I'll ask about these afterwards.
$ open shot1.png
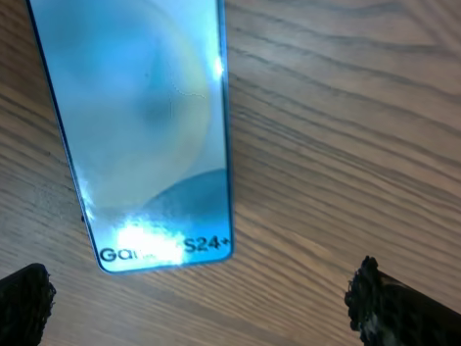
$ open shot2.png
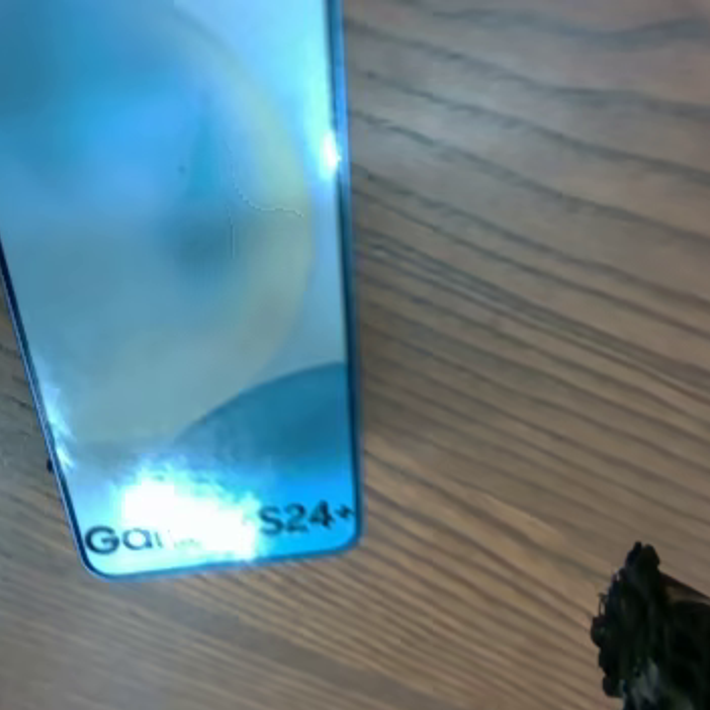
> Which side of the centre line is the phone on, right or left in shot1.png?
left
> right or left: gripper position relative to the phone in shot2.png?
right
